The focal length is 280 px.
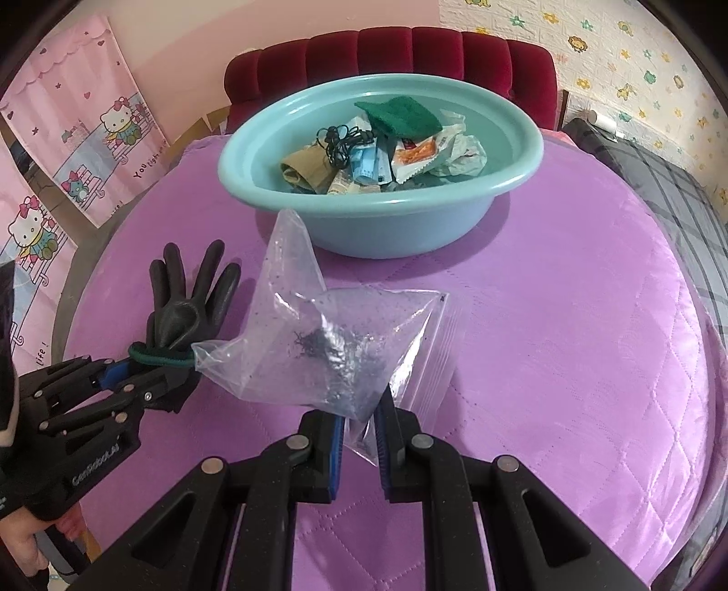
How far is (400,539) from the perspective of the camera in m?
0.131

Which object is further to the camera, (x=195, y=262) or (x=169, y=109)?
(x=169, y=109)

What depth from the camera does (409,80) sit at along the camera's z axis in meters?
0.237

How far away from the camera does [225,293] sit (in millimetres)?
194

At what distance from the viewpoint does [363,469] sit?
156 millimetres

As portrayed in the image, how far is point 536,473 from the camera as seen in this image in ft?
0.428

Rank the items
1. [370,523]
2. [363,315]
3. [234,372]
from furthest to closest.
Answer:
1. [370,523]
2. [363,315]
3. [234,372]

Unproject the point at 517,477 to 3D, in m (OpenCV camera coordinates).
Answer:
(0.044, 0.045, 0.059)

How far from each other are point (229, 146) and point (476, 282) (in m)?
0.238

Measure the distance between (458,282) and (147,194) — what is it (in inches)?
19.95

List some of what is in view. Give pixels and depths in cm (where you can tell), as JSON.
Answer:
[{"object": "turquoise oval plastic basin", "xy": [514, 182], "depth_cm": 12.3}, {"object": "clear zip-seal plastic bag", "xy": [337, 346]}, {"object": "dark red tufted headboard", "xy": [391, 50]}]

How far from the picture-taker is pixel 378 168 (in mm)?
225

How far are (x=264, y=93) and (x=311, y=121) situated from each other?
830 mm

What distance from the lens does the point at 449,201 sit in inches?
4.74

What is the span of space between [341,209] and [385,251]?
70 mm

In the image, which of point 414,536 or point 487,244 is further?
point 487,244

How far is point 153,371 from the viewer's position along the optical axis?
13.5 centimetres

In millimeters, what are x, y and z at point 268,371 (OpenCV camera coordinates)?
(-32, 20, 96)
